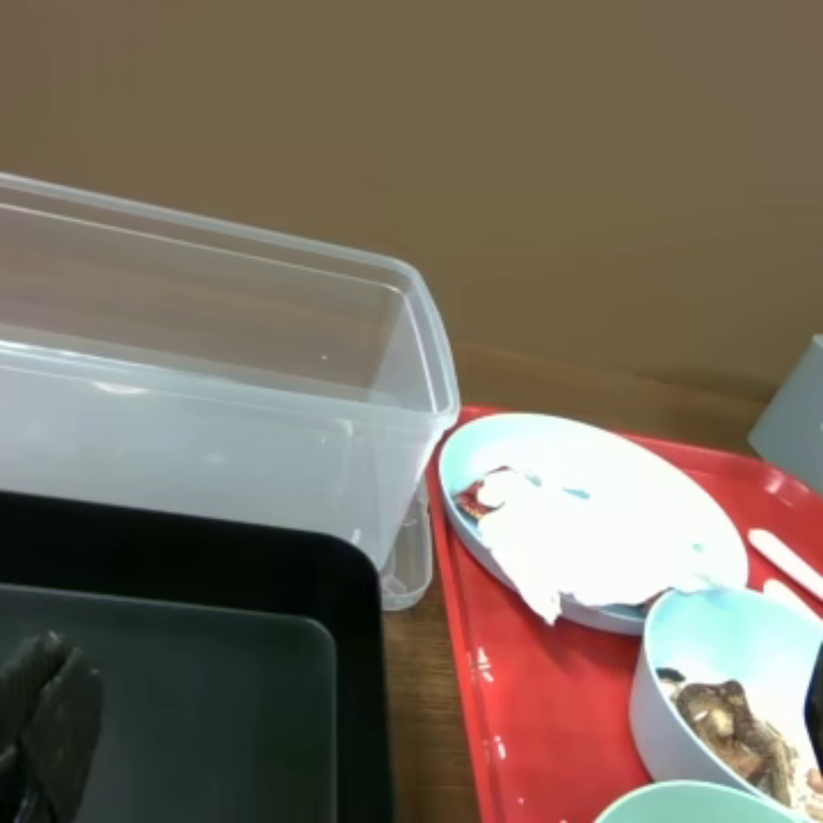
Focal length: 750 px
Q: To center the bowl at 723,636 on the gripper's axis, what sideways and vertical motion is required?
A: right: 128mm / down: 177mm
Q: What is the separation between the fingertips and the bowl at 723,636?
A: 295mm
